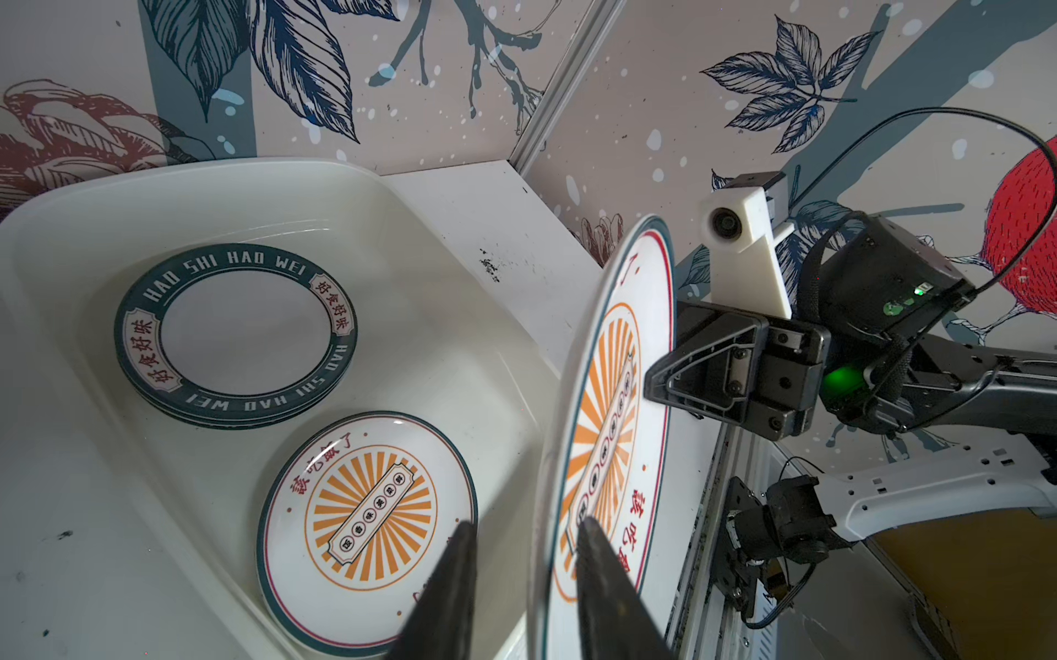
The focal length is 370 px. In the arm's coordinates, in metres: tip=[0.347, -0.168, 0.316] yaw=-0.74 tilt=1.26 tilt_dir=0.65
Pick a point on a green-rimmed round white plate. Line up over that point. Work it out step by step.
Green-rimmed round white plate: pixel (603, 457)
Where the gripper would land: (344, 634)
Offset right in the picture ~ 0.044 m
Offset up in the picture ~ 0.035 m
Picture right, in the arm's axes = (cos(yaw), sin(yaw)) = (cos(-0.74), sin(-0.74)) = (0.738, -0.674)
Picture up, in the arm's axes = (-sin(yaw), cos(yaw)) = (0.674, 0.738)
Move = offset right * picture right + offset up * picture up = 0.044 * (0.738, -0.674) + 0.035 * (0.674, 0.738) = (0.056, -0.004) m
Goal = tip + move = (0.347, -0.168) + (0.056, -0.004) = (0.403, -0.172) m
Length of the move = sqrt(0.056**2 + (-0.004)**2) = 0.056 m
Lined up already (within 0.02 m)? 0.056 >= 0.02, so no
